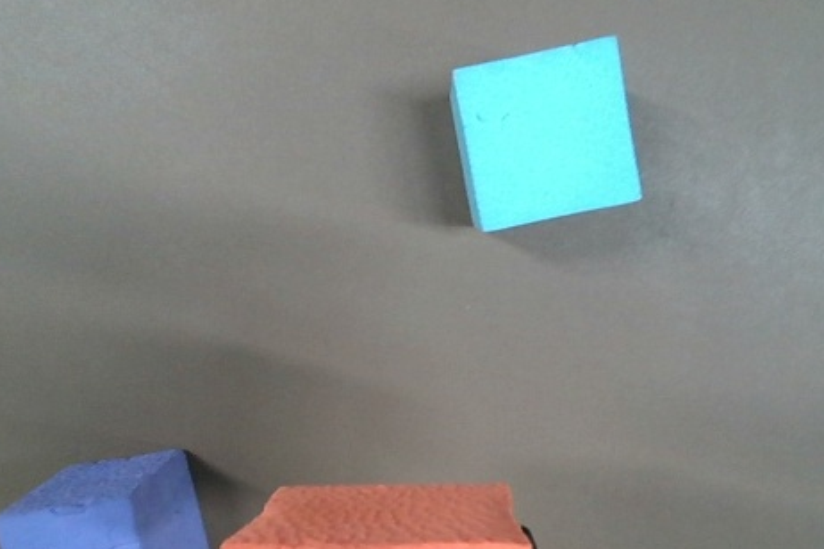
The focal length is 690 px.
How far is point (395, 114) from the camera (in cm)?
30.5
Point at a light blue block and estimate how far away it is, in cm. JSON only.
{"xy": [541, 118], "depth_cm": 24.6}
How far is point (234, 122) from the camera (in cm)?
30.7
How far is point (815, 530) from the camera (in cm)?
32.4
